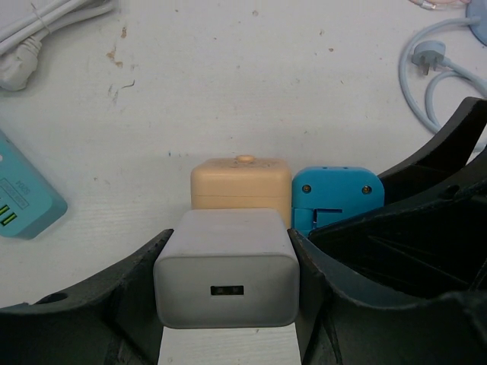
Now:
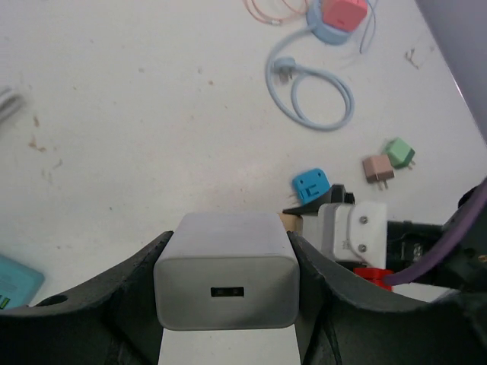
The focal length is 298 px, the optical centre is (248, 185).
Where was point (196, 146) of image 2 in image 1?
[293, 115]
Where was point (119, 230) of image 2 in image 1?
[171, 184]
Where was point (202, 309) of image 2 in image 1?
moved
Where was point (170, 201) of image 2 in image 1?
hidden
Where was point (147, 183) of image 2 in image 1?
[221, 139]
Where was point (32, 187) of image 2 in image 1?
[93, 100]
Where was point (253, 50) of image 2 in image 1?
[391, 28]
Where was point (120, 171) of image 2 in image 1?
[195, 115]
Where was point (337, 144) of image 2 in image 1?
hidden
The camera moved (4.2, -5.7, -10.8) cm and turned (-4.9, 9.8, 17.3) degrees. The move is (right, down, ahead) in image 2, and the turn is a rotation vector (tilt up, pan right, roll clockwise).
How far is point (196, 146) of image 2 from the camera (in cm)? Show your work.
Match in image 1: (293, 115)
Lens distortion: small
With the camera's turn undone = (293, 115) rotated by (4.9, -9.8, -17.3) degrees = (216, 85)
Parallax in y = 85 − 146 = -61 px
Pixels from centre = 85 − 185 = -100 px
Depth = (focal length × move down − pixels from centre × move ahead) / parallax = (298 × (-5.7) − (-100) × (-10.8)) / (-61) = (-1698.6 − 1080) / (-61) = -2778.6 / (-61) = 45.6 cm
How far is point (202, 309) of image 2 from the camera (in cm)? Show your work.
Match in image 1: it moved, so can't triangulate
Depth ≈ 10.3 cm
